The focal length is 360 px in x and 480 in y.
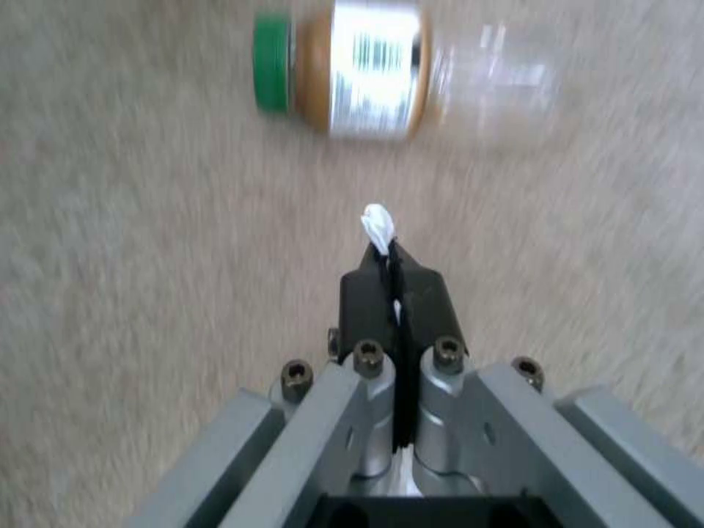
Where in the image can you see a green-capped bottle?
(345, 69)

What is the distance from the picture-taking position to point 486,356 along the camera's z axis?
21.4 cm
